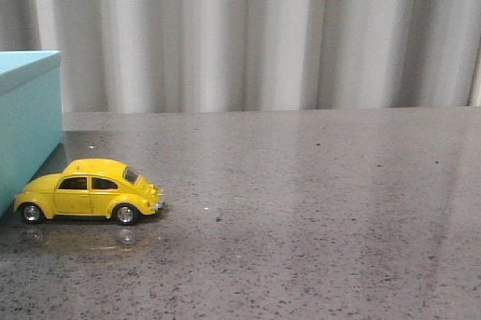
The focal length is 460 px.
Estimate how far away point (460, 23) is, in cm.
67.4
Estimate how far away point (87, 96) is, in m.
0.754
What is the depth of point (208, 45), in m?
0.687
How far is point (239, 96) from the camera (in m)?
0.800
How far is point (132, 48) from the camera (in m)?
0.690
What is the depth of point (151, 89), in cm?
72.6
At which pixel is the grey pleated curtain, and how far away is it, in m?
(211, 54), 0.690 m
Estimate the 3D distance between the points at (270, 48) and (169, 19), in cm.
16.8
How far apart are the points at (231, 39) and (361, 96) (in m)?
0.226
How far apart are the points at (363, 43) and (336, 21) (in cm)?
6.5
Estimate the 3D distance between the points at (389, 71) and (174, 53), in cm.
33.9
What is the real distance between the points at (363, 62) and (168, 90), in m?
0.312
